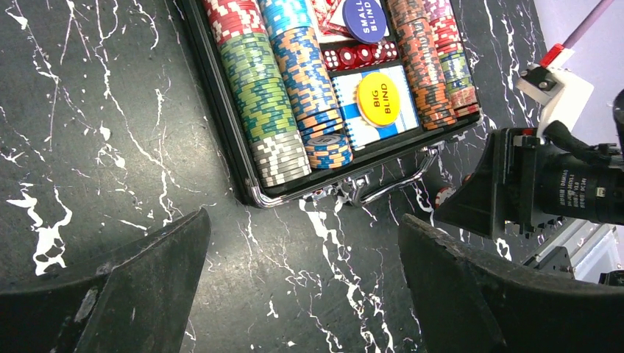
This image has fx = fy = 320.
<question>camera to the spot at pixel (294, 288) distance pls
Reply in plain English.</question>
<answer>The spot at pixel (294, 288) sits about 275 millimetres away.</answer>
<question>Determine whether the spot at pixel (585, 253) or the spot at pixel (554, 193) is closer to the camera. Reply in plain English.</question>
<answer>the spot at pixel (554, 193)</answer>
<question>Along the camera's optical axis, how much farther is the spot at pixel (436, 84) than the spot at pixel (137, 315)? Reply in plain English.</question>
<answer>The gap is 231 millimetres.</answer>
